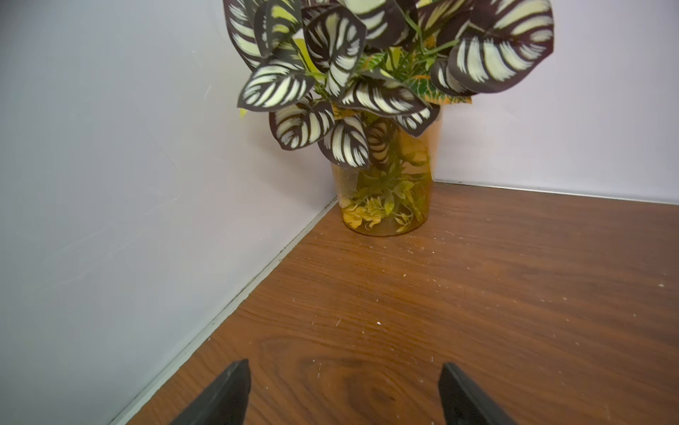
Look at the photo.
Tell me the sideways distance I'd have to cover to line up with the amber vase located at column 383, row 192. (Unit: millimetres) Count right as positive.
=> 59
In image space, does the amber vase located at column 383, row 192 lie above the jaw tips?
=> yes
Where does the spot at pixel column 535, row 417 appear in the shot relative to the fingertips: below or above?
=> below
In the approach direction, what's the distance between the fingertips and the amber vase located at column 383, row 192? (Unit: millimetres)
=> 252
